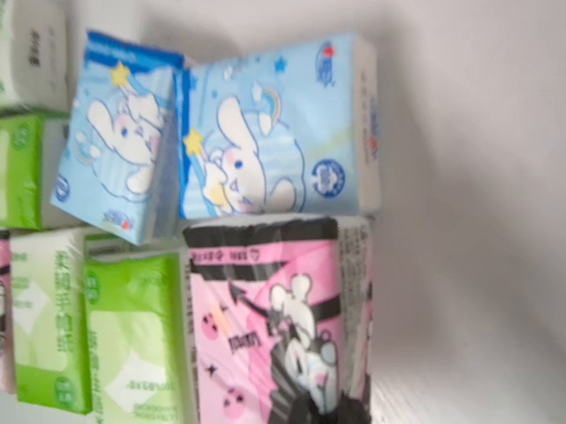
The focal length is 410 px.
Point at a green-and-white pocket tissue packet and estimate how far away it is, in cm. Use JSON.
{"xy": [5, 151], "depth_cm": 18.7}
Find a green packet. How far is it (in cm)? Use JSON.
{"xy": [134, 286], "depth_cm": 15.1}
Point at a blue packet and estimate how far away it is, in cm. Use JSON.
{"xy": [276, 113], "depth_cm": 12.5}
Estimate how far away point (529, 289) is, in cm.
12.0
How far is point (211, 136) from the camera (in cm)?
13.7
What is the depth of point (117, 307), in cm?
15.5
